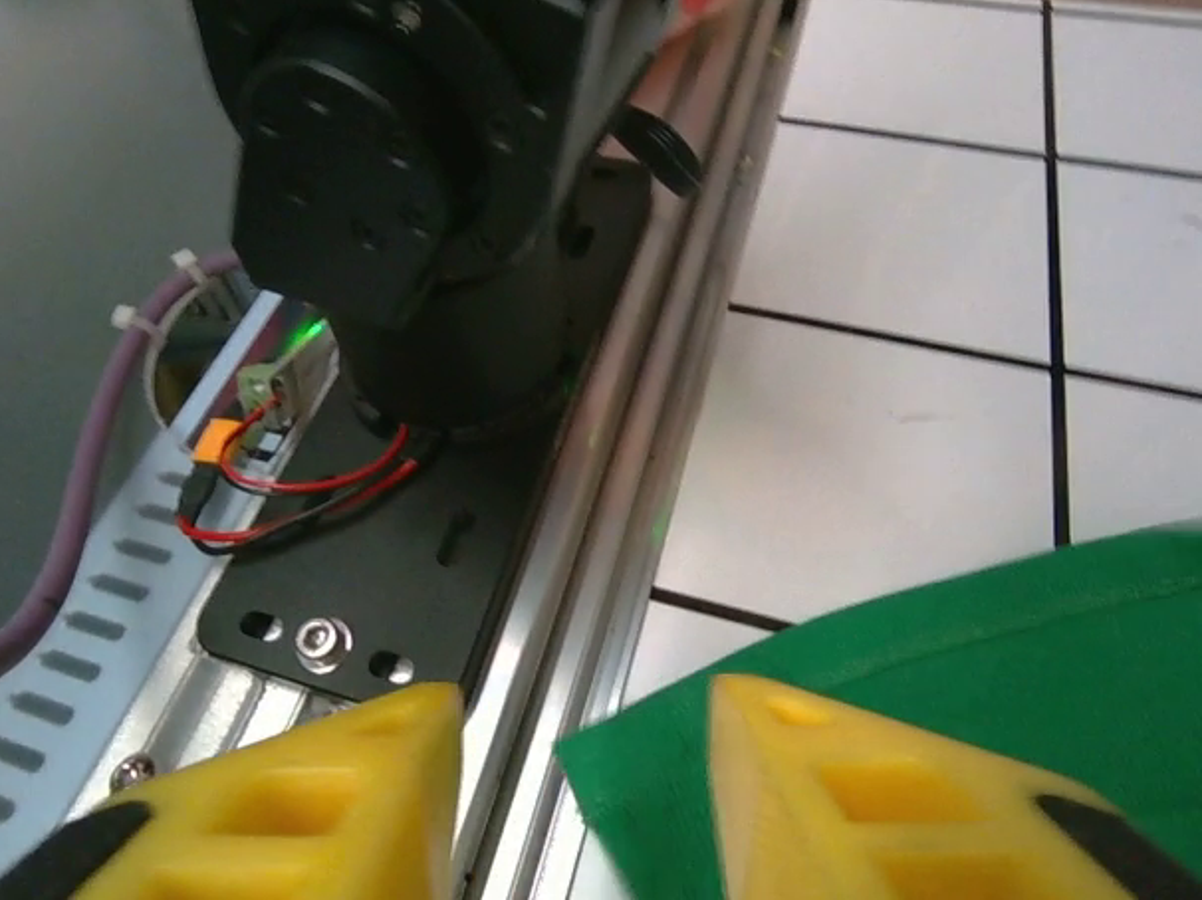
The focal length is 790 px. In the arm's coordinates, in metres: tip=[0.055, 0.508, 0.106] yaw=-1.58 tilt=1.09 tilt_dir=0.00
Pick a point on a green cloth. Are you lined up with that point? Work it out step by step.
Green cloth: at (1058, 661)
Going straight down, the gripper lands at: (592, 844)
Offset right in the image: about 0.107 m
Offset up in the image: about 0.035 m
Image right, in the arm's axes = (cos(yaw), sin(yaw)) = (cos(-1.58), sin(-1.58)) = (-0.009, -1.000)
Image up, in the arm's axes = (-sin(yaw), cos(yaw)) = (1.000, -0.009)
Move = offset right * image right + offset up * image up = 0.107 * (-0.009, -1.000) + 0.035 * (1.000, -0.009) = (0.034, -0.107) m
Target = tip + move = (0.055, 0.508) + (0.034, -0.107) = (0.089, 0.401) m
Distance to move = sqrt(0.034^2 + (-0.107)^2) = 0.112 m
Lined up (within 0.02 m)? 0.112 >= 0.02, so no
